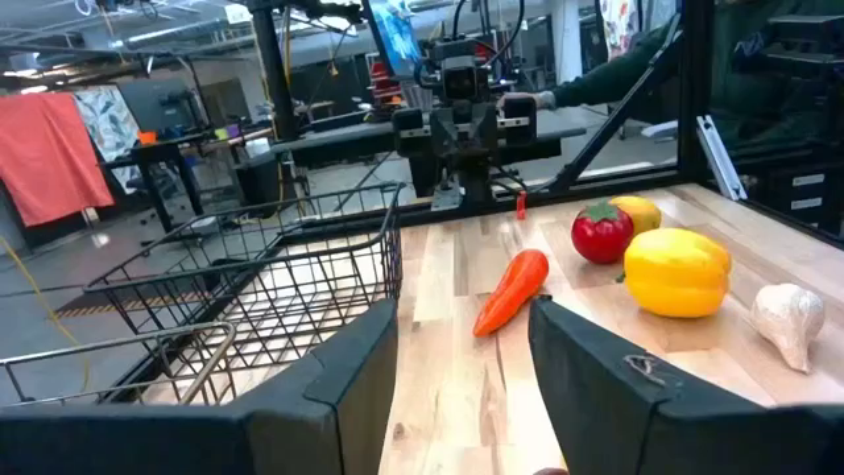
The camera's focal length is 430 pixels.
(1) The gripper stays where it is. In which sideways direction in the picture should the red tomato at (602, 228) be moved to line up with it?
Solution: left
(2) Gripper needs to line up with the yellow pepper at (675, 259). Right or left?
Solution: right
